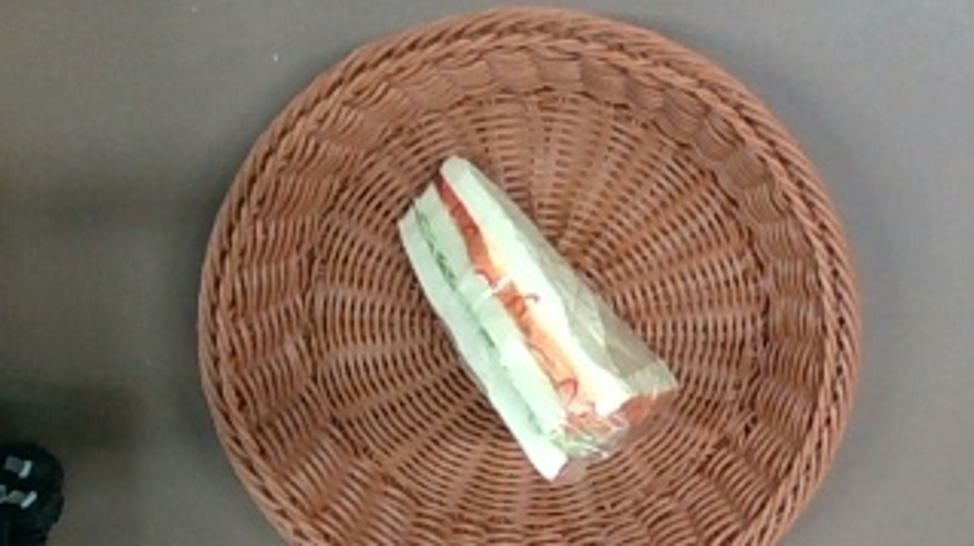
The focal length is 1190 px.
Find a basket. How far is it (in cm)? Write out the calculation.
Pixel: (300, 437)
Edge pixels: (199, 327), (859, 327)
Size in the image = 859 − 199 = 660 px
True size ≈ 29.0 cm
Distance from the camera = focal length × true size / size in the image = 1190 × 29.0 / 660 = 52.3 cm
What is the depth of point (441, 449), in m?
0.577
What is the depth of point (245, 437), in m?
0.529
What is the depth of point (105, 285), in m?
0.569
